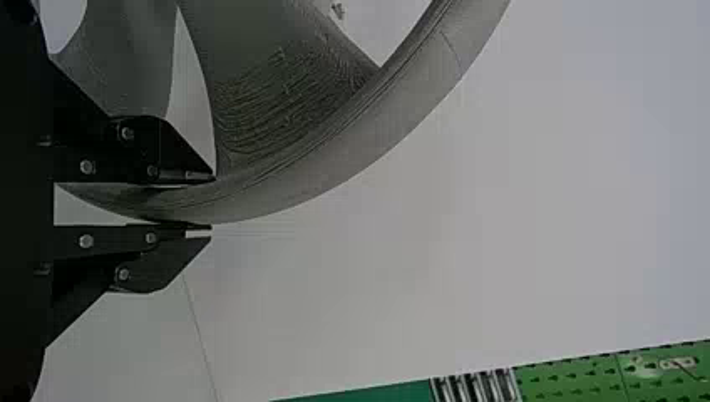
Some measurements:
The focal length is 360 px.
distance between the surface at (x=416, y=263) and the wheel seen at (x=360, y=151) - 18.9 cm.
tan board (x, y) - Can't see any tan board.
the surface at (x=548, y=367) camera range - 105.3 cm.
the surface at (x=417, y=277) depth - 28.0 cm.
